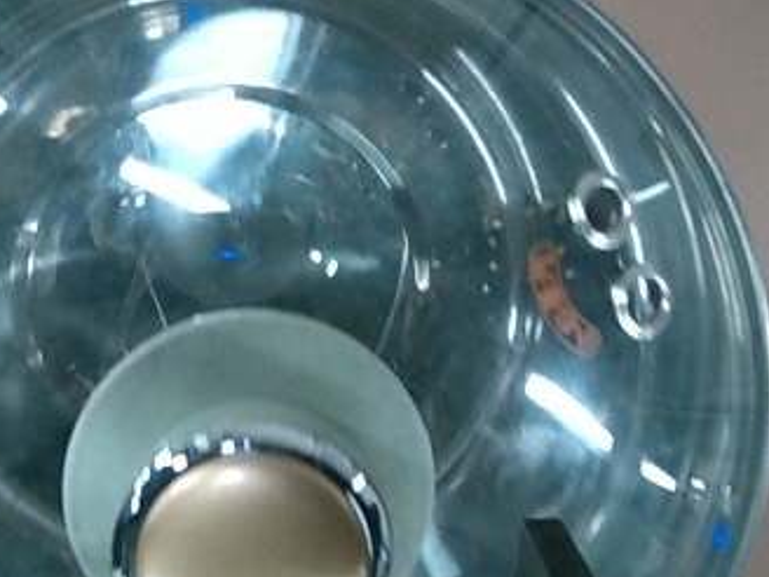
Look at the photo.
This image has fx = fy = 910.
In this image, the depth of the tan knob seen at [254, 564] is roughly 14 centimeters.
